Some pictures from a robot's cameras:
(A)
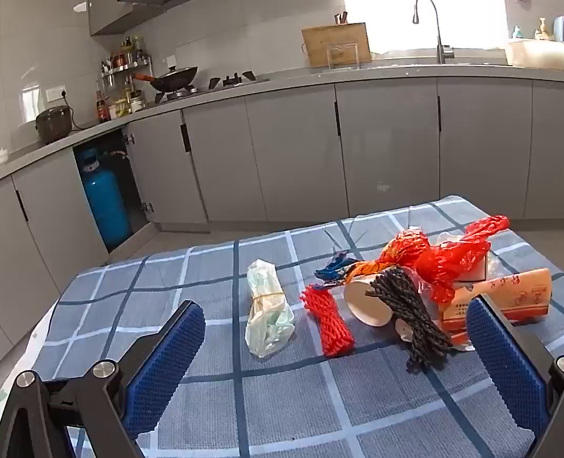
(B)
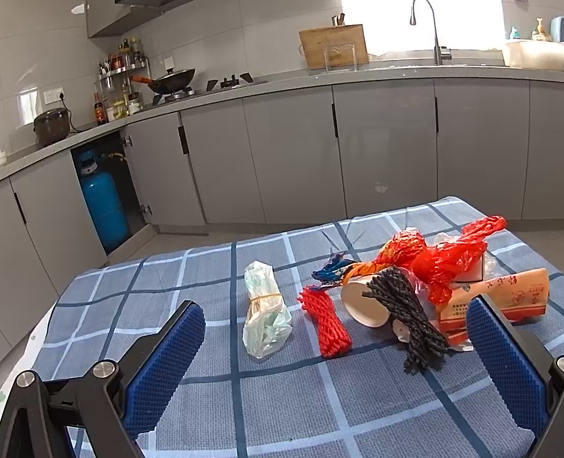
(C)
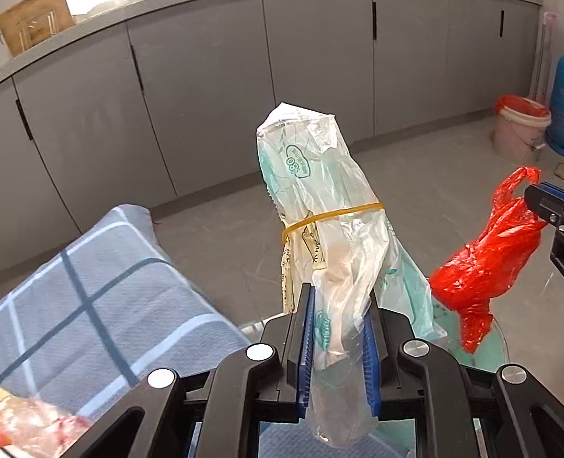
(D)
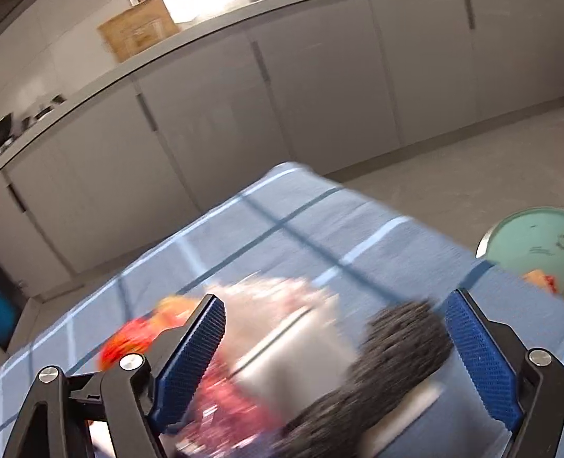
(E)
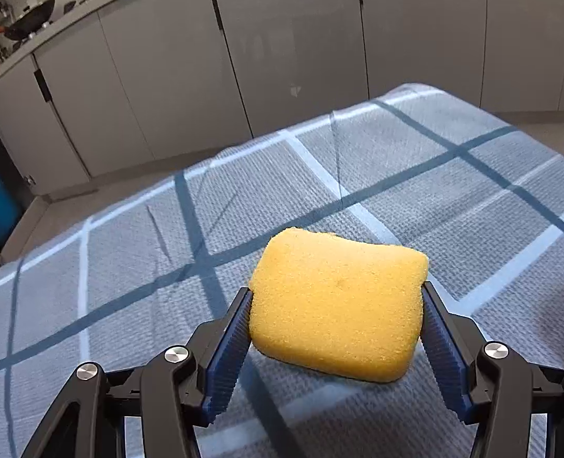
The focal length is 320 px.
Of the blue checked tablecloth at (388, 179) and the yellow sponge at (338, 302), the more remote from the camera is the blue checked tablecloth.
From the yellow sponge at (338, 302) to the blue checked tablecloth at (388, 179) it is 14 cm.
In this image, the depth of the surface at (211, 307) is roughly 18 cm.
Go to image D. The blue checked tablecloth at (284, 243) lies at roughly 35 cm from the camera.
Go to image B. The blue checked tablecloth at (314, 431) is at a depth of 28 cm.
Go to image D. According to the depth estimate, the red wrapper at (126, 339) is 22 cm from the camera.
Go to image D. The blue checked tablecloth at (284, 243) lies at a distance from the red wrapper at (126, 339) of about 19 cm.
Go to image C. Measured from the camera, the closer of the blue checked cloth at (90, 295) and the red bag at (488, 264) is the red bag.
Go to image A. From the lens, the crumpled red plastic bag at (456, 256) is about 32 cm away.
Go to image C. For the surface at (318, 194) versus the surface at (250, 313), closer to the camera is the surface at (318, 194).
